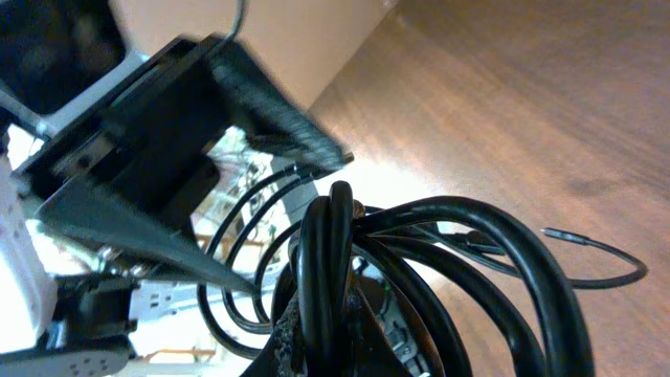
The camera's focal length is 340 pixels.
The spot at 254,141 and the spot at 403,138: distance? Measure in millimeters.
478 millimetres
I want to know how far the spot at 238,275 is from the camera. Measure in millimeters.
126 millimetres
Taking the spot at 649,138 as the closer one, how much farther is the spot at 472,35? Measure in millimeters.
228 millimetres
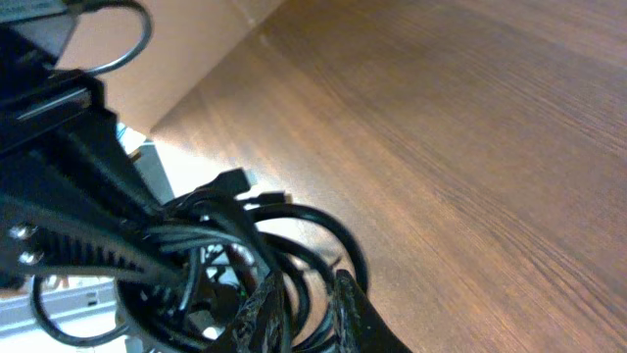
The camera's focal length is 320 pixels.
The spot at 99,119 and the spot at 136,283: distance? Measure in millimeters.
80 millimetres
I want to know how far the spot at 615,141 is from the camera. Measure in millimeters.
379 millimetres
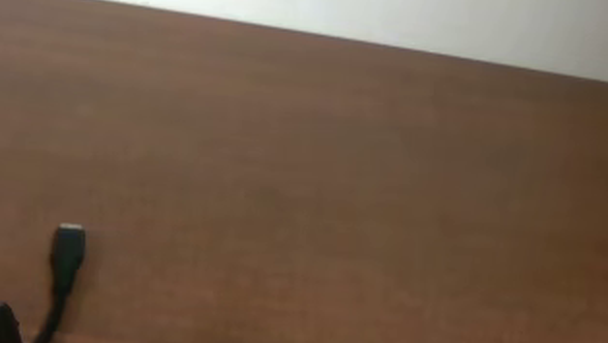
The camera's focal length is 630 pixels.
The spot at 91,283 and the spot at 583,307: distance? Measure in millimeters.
267 millimetres
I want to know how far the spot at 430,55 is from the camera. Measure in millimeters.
615 millimetres
